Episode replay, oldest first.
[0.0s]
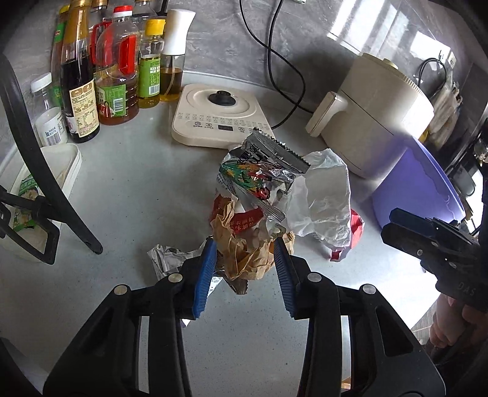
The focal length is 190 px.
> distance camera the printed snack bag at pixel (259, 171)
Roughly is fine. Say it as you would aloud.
Eighteen centimetres
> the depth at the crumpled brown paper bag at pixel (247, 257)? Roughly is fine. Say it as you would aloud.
Fourteen centimetres
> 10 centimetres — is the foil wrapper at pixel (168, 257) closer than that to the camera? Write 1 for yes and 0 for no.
0
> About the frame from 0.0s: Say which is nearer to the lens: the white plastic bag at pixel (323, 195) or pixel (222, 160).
The white plastic bag at pixel (323, 195)
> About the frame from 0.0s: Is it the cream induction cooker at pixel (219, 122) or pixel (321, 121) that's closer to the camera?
The cream induction cooker at pixel (219, 122)
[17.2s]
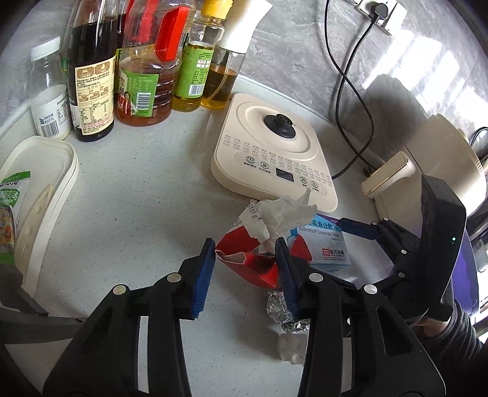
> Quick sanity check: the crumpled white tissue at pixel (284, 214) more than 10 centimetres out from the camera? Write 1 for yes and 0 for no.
1
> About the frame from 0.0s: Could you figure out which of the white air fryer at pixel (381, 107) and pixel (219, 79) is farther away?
Pixel (219, 79)
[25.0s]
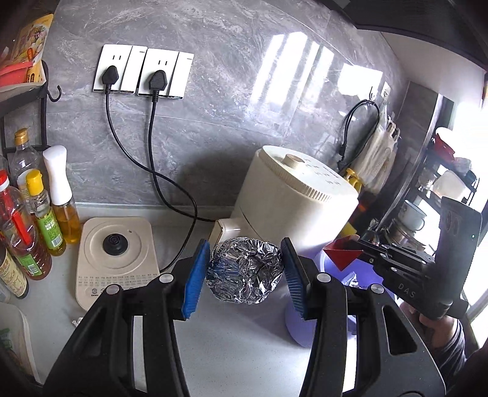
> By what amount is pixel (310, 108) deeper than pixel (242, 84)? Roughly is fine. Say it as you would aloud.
Nine centimetres
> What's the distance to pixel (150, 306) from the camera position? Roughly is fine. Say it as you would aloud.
Six centimetres
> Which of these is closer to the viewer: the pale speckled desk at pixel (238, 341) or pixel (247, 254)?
Pixel (247, 254)
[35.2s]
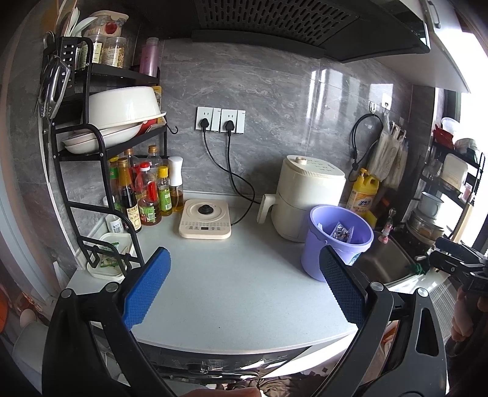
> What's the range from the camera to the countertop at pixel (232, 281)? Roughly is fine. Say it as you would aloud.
Forty-five centimetres
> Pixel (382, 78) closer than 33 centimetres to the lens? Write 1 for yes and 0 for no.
0
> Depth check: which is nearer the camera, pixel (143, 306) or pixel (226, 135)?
Pixel (143, 306)
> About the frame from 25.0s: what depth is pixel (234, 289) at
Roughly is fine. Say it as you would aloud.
Eleven centimetres
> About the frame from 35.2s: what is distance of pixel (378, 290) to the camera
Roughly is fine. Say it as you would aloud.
Six centimetres
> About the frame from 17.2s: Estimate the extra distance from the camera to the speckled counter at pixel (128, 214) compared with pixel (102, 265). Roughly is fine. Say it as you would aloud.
Three centimetres
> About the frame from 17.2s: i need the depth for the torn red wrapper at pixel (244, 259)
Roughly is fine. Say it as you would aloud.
Eleven centimetres
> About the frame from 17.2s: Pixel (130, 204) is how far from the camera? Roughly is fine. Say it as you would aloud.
Fifteen centimetres
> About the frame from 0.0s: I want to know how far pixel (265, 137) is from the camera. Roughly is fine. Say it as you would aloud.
Seventeen centimetres
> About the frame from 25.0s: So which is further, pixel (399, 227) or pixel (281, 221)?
Pixel (399, 227)
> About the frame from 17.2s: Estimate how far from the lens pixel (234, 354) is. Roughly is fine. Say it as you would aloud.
Eleven centimetres
